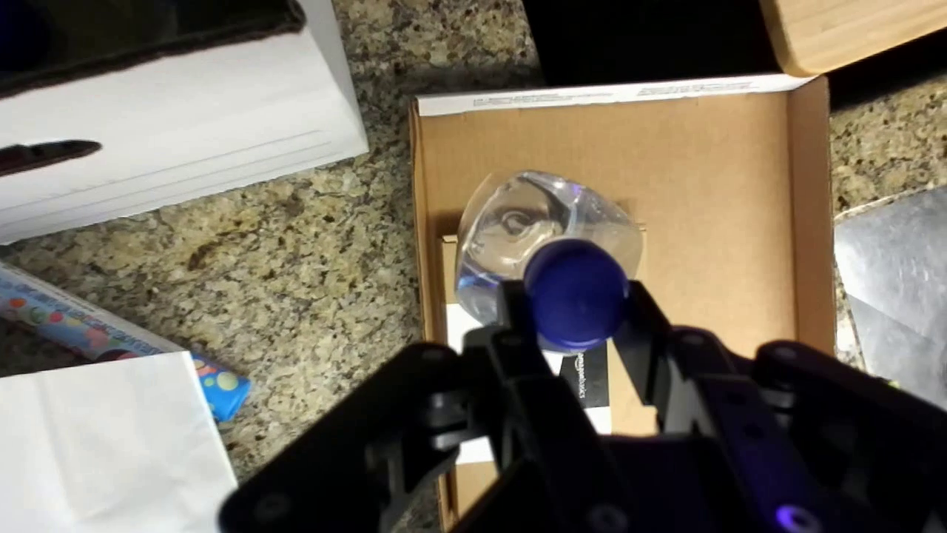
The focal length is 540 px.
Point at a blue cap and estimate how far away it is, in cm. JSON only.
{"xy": [573, 276], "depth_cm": 15.2}
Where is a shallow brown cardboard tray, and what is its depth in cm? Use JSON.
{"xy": [712, 160], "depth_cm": 45.4}
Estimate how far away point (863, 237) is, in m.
0.638
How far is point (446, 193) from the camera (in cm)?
43.7
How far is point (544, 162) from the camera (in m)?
0.441
